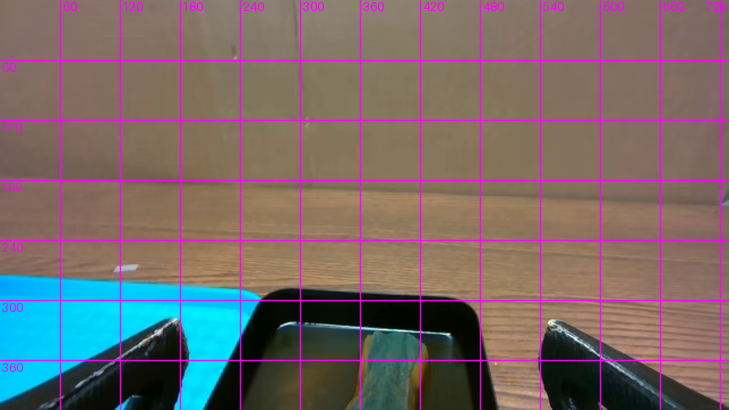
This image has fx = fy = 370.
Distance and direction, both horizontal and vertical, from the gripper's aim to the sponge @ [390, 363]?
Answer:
right: 0.021 meters, then down: 0.151 meters
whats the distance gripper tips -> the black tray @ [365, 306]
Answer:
0.246 meters
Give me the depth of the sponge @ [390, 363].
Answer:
0.274 meters
